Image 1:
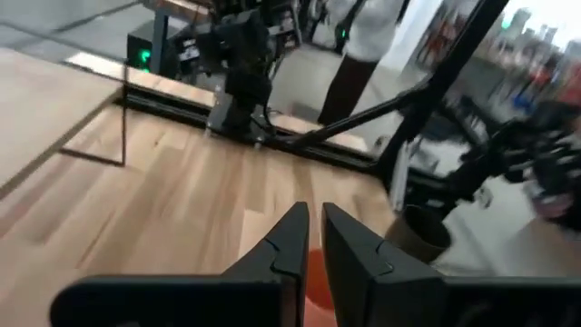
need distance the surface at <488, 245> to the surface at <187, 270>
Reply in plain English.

2.66 m or so.

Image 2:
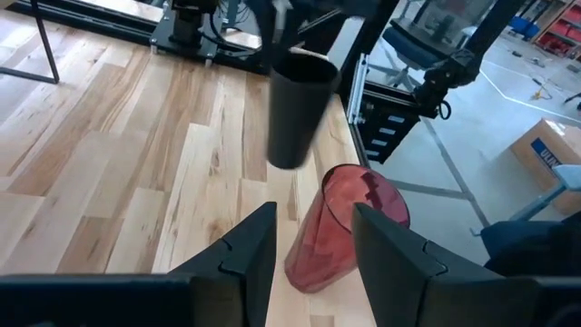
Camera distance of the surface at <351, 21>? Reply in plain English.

About 0.64 m from the camera.

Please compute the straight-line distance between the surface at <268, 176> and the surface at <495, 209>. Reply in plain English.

It's about 2.35 m.

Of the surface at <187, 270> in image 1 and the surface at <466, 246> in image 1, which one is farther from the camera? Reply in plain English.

The surface at <466, 246> in image 1, by depth.

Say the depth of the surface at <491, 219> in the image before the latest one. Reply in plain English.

Its depth is about 2.70 m.

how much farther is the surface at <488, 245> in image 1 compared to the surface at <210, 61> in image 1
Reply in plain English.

1.89 m behind.

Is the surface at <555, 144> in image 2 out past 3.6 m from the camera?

No.

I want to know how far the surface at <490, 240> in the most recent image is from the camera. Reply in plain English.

Its depth is about 1.08 m.

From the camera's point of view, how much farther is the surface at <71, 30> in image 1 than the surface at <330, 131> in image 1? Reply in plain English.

Something like 1.90 m.

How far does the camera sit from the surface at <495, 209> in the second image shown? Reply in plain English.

The camera is 2.19 m from the surface at <495, 209> in the second image shown.

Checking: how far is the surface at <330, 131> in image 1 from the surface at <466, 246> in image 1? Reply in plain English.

2.12 m

